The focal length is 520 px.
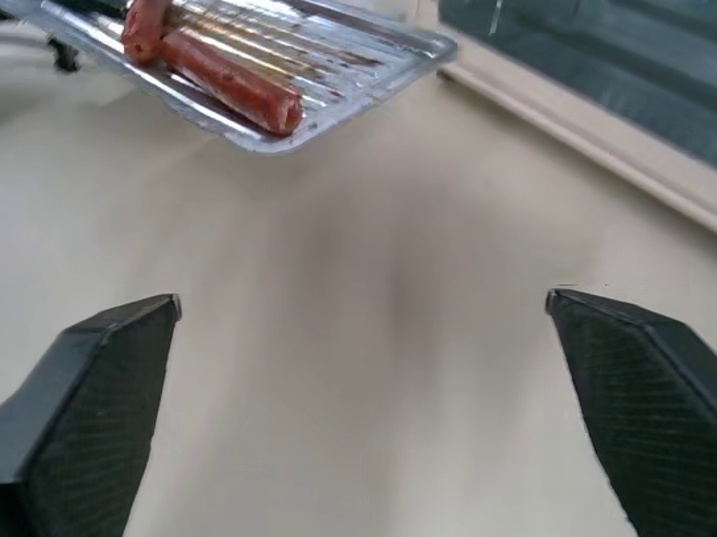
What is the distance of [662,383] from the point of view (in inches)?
2.71

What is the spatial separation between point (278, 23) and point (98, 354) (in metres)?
0.245

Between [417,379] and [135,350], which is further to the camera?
[417,379]

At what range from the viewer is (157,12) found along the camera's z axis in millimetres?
249

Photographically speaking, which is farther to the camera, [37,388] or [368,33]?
[368,33]

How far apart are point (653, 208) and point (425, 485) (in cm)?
21.5

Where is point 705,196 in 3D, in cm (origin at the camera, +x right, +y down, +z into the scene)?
(17.6, -3.6, 26.5)

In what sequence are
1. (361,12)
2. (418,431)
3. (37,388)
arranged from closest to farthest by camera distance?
(37,388), (418,431), (361,12)

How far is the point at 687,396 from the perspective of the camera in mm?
65

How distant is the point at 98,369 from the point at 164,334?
0.025 metres

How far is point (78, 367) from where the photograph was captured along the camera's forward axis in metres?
0.065

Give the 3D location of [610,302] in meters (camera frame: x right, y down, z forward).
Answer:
(0.043, 0.006, 0.089)

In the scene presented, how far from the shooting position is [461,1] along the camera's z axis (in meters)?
0.360

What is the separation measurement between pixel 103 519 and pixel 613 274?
0.255 metres

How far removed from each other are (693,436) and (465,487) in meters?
0.136

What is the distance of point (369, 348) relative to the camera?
0.228m

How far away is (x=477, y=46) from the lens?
337 millimetres

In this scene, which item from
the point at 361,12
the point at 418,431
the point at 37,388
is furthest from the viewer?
the point at 361,12

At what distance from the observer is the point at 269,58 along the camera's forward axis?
0.240 meters

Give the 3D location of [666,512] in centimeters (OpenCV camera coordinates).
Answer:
(4.0, 3.2, 6.8)

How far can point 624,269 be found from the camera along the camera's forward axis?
0.264 metres

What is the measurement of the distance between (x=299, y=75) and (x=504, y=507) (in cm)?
19.1

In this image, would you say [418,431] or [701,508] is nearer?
[701,508]
